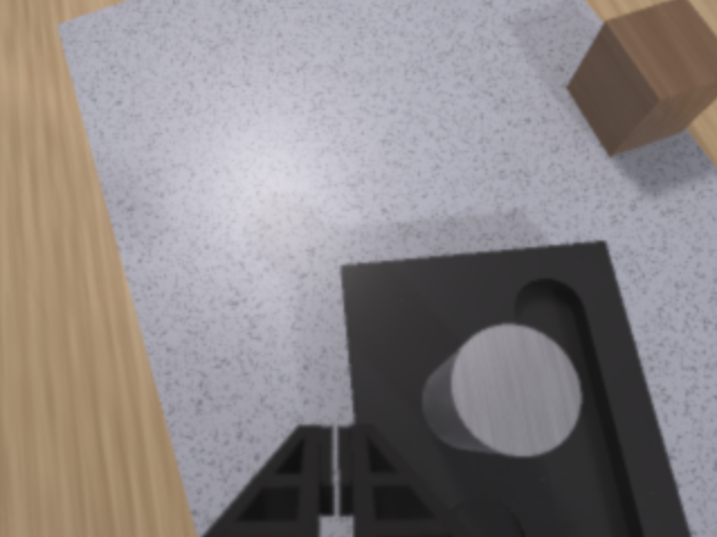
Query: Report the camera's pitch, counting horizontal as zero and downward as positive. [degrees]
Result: 73 deg
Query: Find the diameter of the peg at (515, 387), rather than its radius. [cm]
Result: 3 cm
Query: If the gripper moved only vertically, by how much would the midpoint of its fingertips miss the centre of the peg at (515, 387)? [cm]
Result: 4 cm
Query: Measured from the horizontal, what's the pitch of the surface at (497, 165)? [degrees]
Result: 0 deg
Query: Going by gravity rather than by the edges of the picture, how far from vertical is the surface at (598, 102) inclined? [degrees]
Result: 0 deg
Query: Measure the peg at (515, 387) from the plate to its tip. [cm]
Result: 7 cm
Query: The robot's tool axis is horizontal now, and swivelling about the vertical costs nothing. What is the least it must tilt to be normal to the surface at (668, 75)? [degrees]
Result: 90 deg
